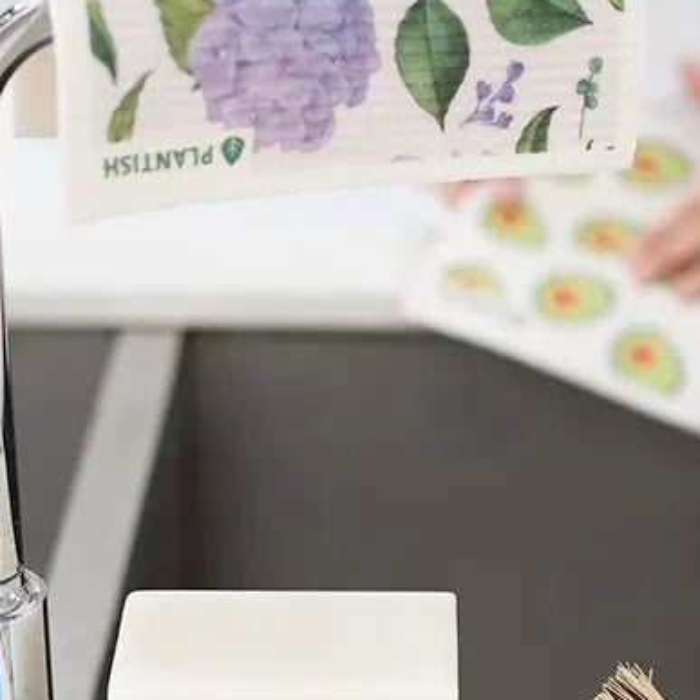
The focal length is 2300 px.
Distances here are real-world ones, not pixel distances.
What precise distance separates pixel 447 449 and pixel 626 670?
0.62 meters

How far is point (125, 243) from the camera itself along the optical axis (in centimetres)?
150

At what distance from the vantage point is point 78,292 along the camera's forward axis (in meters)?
1.43

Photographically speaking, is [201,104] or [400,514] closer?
[201,104]

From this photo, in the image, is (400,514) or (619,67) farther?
(400,514)

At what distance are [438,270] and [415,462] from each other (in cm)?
12

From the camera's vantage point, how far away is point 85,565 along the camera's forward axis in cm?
114

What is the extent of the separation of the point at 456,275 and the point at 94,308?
0.22 metres

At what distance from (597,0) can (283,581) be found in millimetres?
791

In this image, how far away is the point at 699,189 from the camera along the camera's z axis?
4.85 ft

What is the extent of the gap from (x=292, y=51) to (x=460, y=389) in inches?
29.5

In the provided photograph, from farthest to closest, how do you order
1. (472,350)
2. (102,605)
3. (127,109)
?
1. (472,350)
2. (102,605)
3. (127,109)

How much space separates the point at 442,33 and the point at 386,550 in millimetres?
783

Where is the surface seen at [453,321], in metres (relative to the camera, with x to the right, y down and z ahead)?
(0.06, -0.02, 1.39)

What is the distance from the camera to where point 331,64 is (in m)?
0.69

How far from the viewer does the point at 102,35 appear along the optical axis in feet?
2.16

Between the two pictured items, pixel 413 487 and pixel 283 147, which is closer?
pixel 283 147

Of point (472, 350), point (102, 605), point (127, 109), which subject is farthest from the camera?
point (472, 350)

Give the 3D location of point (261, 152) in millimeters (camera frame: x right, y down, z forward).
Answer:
(-26, -58, 689)

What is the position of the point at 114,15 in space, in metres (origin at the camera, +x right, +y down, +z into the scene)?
(-0.07, -0.10, 0.66)

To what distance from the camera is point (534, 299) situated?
1409 mm

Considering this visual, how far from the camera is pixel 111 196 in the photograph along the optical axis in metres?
0.67

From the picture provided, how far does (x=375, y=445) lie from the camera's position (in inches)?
56.4
